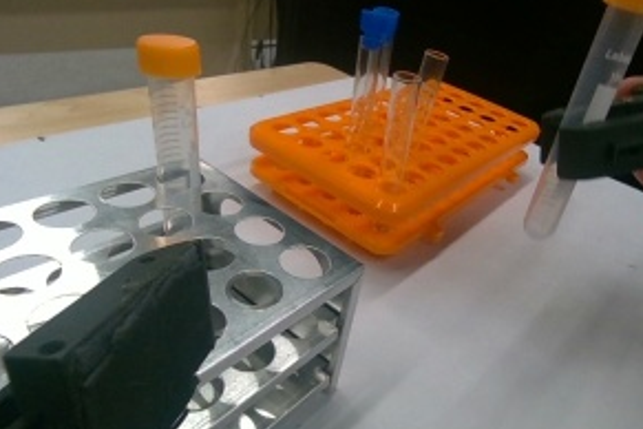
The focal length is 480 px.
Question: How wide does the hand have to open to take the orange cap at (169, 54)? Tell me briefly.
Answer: In reality, the orange cap at (169, 54) is 20 millimetres wide.

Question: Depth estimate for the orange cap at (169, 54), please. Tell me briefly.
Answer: From where the picture was taken, the orange cap at (169, 54) is about 164 millimetres away.

